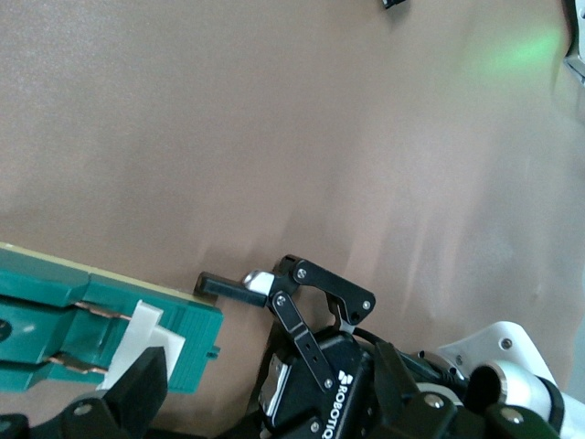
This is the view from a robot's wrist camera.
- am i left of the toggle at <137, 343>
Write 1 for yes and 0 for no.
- 0
